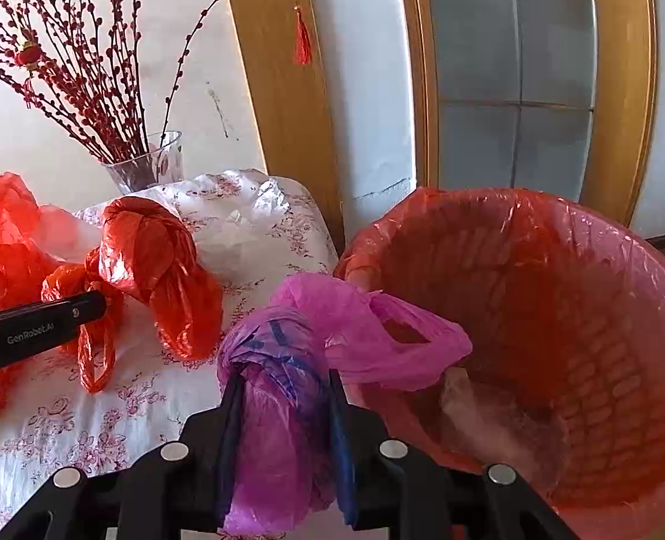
Operator: Is point 575,427 in front of point 103,283, as seen from the camera? Answer yes or no.
Robot: No.
Operator: Please determine how far apart point 575,427 and point 549,66 are. Roughly is fine. Don't use digits.
Robot: One hundred thirty-one centimetres.
Operator: camera to point 166,124 distance pls
Roughly is fine. Don't use digits.
Robot: Seventy centimetres.
